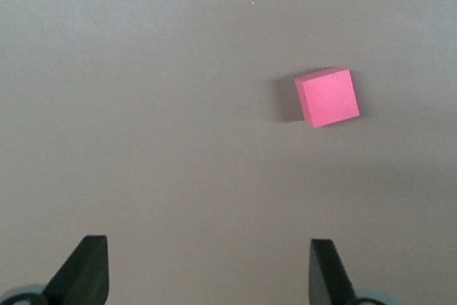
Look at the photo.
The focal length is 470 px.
required vertical TCP shift to the pink cube, wrist frame = 2.5 centimetres up
the pink cube left-right offset relative to the gripper = 11.9 centimetres right
camera-to-pink cube distance = 57.8 centimetres
